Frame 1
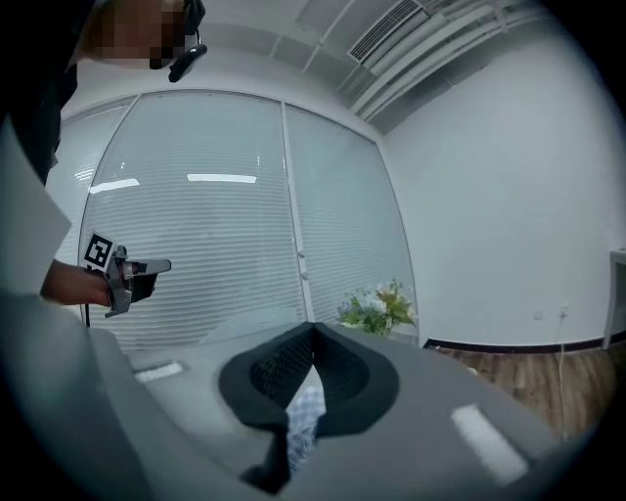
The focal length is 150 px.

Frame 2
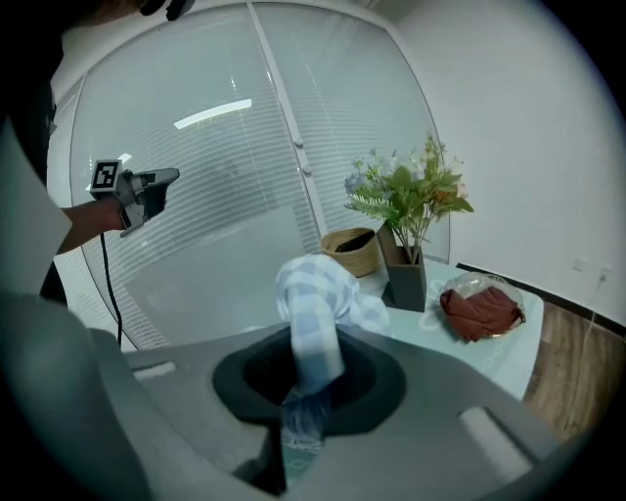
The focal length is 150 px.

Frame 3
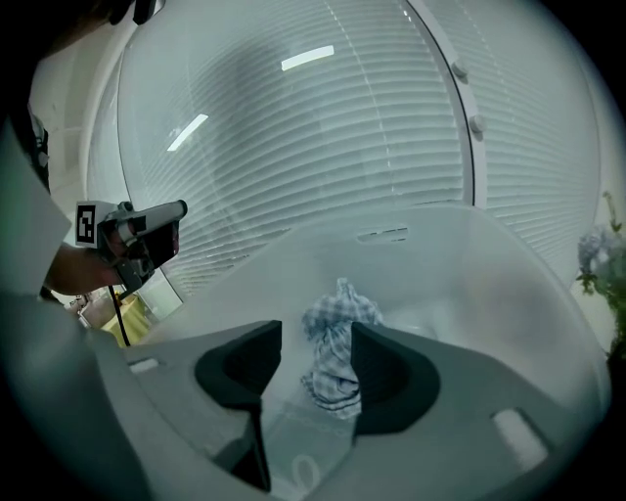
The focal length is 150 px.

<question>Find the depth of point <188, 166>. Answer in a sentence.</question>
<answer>The estimated depth of point <188, 166> from the camera is 0.298 m.</answer>
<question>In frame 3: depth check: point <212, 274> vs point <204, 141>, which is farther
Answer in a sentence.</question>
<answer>Of point <212, 274> and point <204, 141>, the one sitting further away is point <212, 274>.</answer>
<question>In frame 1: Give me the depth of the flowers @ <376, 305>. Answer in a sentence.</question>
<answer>The camera sees the flowers @ <376, 305> at a depth of 0.362 m.</answer>
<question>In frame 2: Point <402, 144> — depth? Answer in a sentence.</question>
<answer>The distance between the lens and point <402, 144> is 0.660 m.</answer>
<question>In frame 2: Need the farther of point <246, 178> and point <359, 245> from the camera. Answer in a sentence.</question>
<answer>Between point <359, 245> and point <246, 178>, the one that lies farther from the camera is point <246, 178>.</answer>
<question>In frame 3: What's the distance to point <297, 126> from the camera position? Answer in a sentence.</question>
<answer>The camera is separated from point <297, 126> by 0.229 m.</answer>
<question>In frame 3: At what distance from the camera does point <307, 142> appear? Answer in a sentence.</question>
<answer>Judging by eye, point <307, 142> is 0.240 m from the camera.</answer>
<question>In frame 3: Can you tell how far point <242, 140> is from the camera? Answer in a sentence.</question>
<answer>Point <242, 140> has a depth from the camera of 0.254 m.</answer>
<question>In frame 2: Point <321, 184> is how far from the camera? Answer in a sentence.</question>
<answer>Judging by eye, point <321, 184> is 0.553 m from the camera.</answer>
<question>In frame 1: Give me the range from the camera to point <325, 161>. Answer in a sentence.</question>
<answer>The camera's distance to point <325, 161> comes out to 0.957 m.</answer>
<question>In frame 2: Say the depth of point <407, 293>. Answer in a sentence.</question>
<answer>The camera sees point <407, 293> at a depth of 0.239 m.</answer>
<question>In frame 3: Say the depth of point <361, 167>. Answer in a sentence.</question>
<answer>The distance from the camera to point <361, 167> is 0.241 m.</answer>
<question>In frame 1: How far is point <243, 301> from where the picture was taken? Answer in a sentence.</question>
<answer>The depth of point <243, 301> is 0.570 m.</answer>
